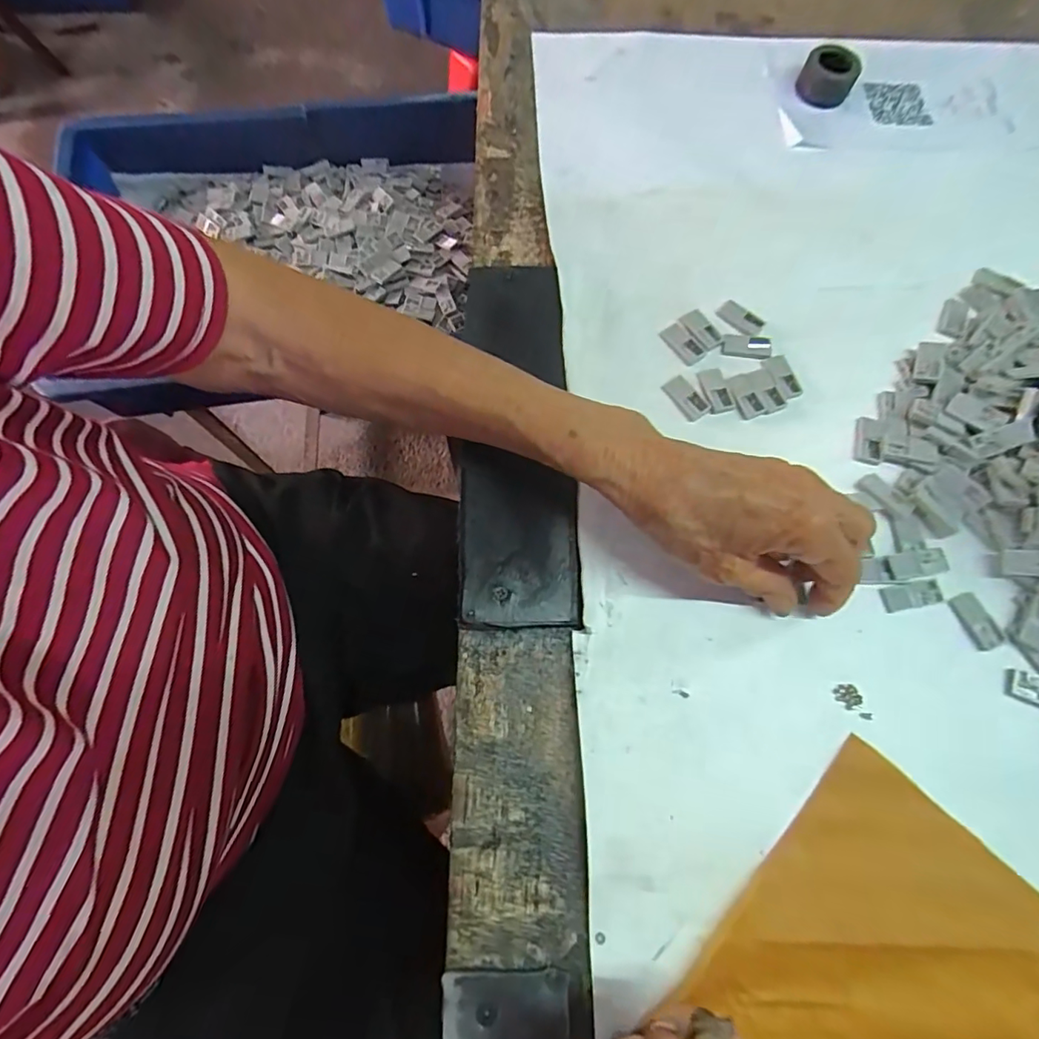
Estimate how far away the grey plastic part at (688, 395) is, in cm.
30.2
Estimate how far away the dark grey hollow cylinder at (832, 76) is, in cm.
38.0
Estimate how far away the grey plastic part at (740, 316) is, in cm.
31.8
